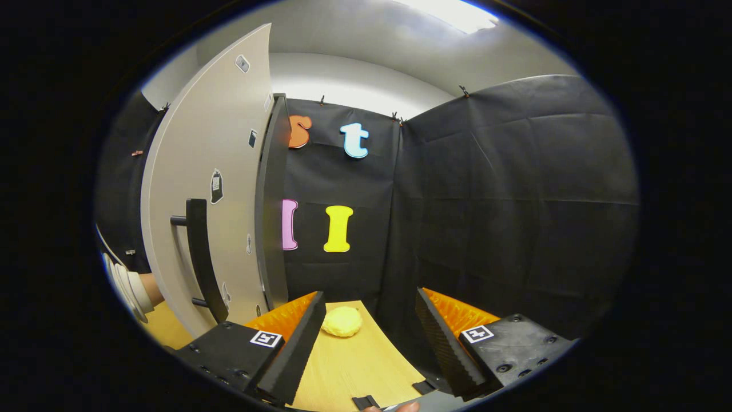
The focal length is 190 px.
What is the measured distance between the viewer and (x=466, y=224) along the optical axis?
174 mm

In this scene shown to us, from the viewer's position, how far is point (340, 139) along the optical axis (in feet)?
0.865

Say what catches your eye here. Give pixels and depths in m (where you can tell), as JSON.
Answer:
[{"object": "yellow round coaster", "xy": [342, 321], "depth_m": 0.145}, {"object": "wooden tabletop", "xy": [349, 372]}, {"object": "open grey cabinet door", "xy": [223, 171], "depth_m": 0.062}]

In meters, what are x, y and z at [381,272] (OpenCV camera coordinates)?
(0.025, 0.120, 0.298)

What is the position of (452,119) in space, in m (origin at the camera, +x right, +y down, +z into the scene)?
(0.110, -0.133, 0.191)

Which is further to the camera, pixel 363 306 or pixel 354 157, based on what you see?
pixel 354 157

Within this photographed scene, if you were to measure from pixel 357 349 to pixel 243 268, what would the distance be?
13.7 cm

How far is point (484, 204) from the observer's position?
0.156 meters

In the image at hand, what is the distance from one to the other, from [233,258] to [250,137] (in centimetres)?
7.5

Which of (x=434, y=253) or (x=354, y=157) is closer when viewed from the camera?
(x=434, y=253)

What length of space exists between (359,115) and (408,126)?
87 millimetres

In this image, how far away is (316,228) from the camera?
25.8 centimetres

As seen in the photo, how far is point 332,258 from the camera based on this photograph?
268 mm

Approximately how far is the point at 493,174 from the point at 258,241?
0.208 meters

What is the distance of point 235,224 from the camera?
7.7cm

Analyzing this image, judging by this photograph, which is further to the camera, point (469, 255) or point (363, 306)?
point (363, 306)

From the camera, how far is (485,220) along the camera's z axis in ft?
0.505

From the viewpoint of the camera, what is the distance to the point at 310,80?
0.913ft
